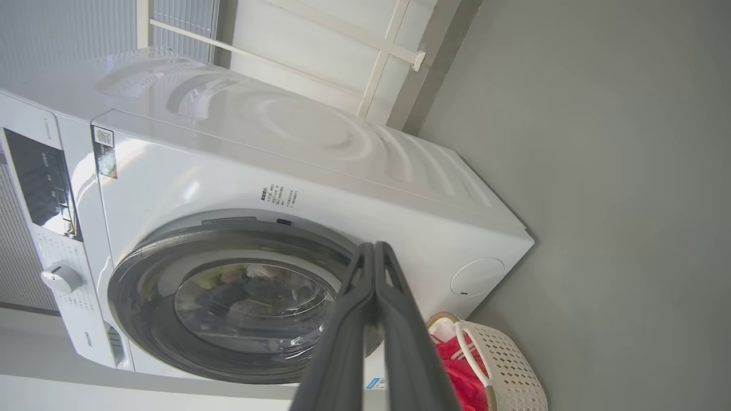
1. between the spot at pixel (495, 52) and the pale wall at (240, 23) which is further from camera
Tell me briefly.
Probably the pale wall at (240, 23).
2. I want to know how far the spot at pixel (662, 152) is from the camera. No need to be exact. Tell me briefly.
Estimated at 0.34m.
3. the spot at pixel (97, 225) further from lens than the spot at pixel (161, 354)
no
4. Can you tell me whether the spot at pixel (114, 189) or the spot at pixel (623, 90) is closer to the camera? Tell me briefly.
It looks like the spot at pixel (114, 189) is nearer.
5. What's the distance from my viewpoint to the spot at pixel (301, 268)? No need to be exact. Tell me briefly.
Its depth is about 0.41m.
